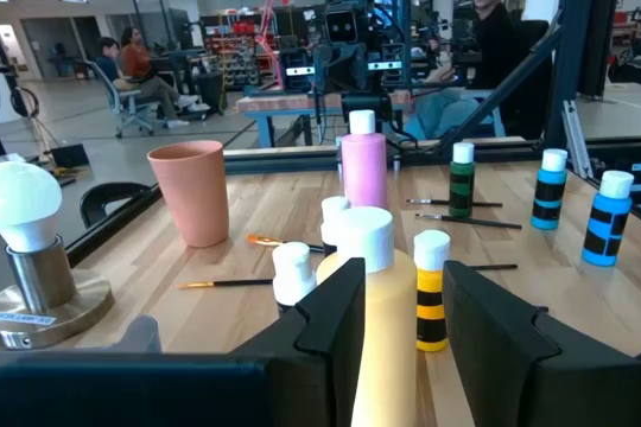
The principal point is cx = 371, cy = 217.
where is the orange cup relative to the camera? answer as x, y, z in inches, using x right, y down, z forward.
(-8.2, -2.4, 17.0)
